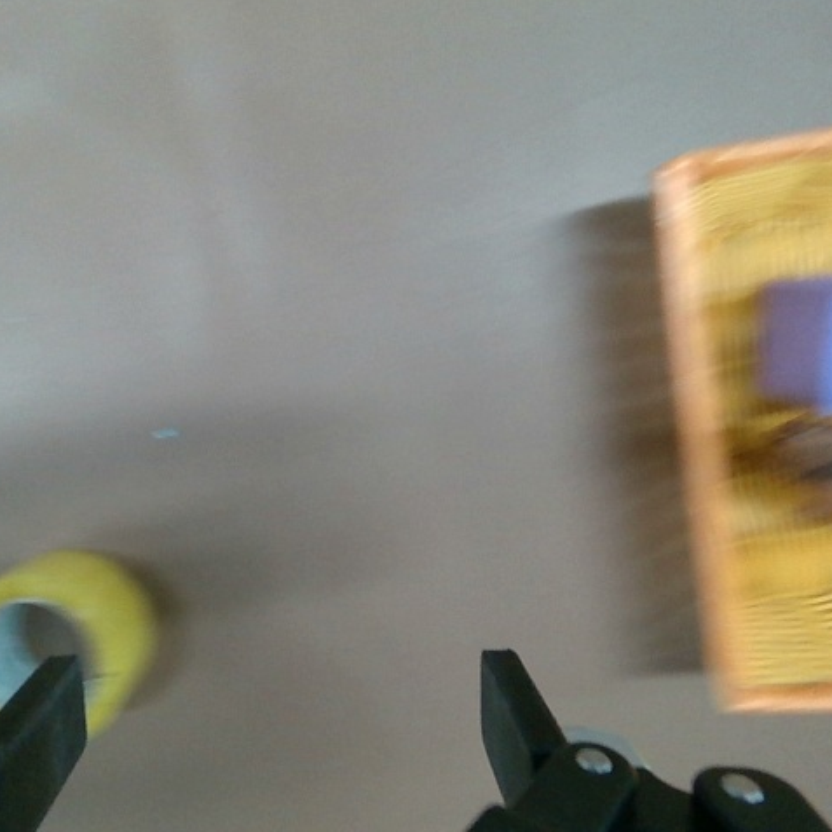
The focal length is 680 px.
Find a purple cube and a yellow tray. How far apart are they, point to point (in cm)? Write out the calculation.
Purple cube: pixel (824, 325), depth ≈ 32.1 cm
Yellow tray: pixel (785, 208), depth ≈ 34.8 cm
Offset in the image plane ≈ 6.4 cm
Depth offset = 34.8 − 32.1 = 2.7 cm
Straight-line distance = √(offset in the image plane² + depth offset²) = √(6.4² + 2.7²) = 6.9 cm
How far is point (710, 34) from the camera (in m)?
0.369
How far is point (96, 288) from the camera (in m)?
0.416
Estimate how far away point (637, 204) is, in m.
0.379
